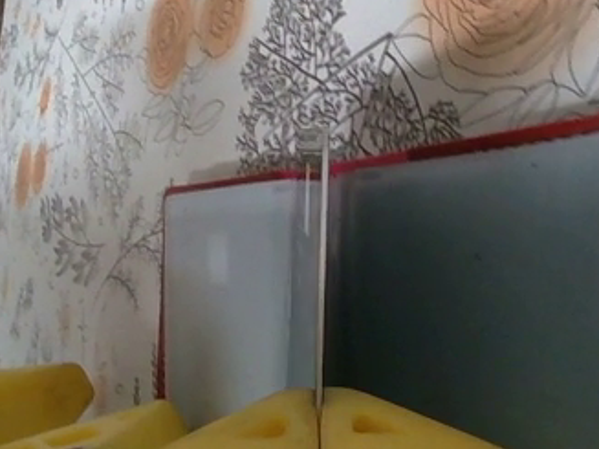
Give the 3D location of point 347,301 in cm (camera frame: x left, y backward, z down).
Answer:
(-0.8, -12.6, 1.3)

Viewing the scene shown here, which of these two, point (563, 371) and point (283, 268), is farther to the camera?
point (283, 268)

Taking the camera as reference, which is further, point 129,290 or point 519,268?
point 129,290

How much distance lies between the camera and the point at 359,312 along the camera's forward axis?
4.85 inches

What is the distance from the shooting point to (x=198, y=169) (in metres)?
0.206

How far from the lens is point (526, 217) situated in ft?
0.311

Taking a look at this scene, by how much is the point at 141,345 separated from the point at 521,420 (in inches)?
6.33

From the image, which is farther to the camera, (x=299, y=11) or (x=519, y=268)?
(x=299, y=11)

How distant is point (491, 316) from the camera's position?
0.325 feet

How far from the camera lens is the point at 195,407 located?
6.73 inches

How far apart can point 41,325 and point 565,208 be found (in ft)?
1.008

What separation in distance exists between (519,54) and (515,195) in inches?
0.99

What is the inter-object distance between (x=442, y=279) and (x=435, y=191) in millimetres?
14

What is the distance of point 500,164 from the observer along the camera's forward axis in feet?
0.329

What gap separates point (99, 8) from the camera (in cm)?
30.9

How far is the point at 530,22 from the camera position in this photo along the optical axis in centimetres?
10.6

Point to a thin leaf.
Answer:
[321,264]

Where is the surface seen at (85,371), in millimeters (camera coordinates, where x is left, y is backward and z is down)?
(75, -259, 51)
